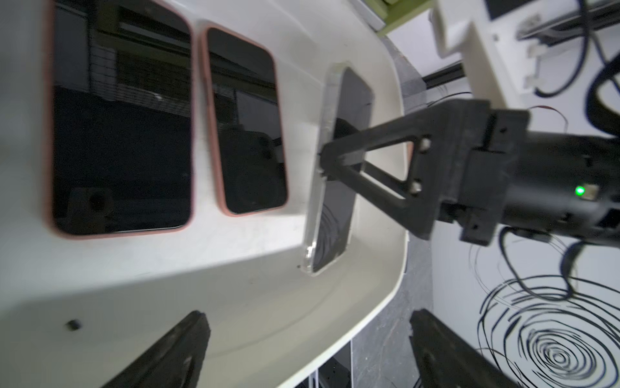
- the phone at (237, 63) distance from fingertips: 7.7 in
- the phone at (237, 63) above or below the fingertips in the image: above
